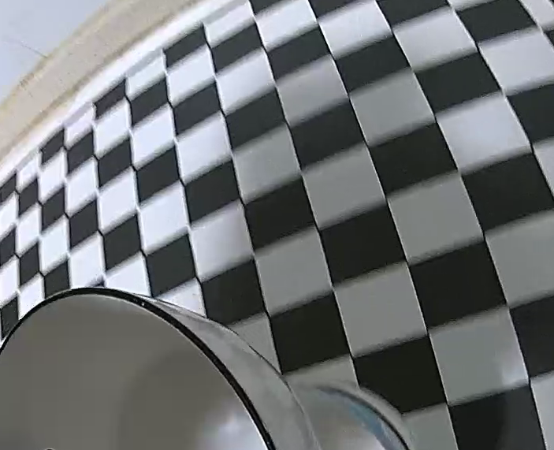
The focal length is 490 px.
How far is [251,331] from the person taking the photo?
0.284 m

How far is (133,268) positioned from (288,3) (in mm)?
235

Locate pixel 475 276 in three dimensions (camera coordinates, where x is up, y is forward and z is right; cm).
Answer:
(-2.3, 23.2, 10.1)

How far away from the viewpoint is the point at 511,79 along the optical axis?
0.255 metres

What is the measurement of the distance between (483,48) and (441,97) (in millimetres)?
46

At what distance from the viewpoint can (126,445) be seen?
153 millimetres

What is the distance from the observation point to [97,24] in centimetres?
41.8

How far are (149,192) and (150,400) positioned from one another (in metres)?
0.232

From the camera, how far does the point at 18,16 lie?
1.262 feet

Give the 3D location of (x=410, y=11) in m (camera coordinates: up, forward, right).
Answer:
(0.151, 0.302, 0.085)

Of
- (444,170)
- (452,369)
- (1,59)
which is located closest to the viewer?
(452,369)

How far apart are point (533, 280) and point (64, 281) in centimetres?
35.6

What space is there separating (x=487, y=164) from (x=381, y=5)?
146mm

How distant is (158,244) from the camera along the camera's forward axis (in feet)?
1.129

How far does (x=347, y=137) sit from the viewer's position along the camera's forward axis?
29.4 cm

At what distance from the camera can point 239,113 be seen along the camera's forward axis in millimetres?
342

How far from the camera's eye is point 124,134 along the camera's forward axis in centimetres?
40.2

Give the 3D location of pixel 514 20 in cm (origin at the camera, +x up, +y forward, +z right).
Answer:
(14.1, 26.6, 14.3)

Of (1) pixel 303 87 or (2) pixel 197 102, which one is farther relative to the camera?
(2) pixel 197 102

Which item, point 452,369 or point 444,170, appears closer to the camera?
point 452,369

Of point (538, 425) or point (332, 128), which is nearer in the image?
point (538, 425)

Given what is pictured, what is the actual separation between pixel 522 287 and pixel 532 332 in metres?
0.023

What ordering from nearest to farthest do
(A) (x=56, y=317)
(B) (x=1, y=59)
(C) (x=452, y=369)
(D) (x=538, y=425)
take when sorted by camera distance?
(A) (x=56, y=317) < (D) (x=538, y=425) < (C) (x=452, y=369) < (B) (x=1, y=59)
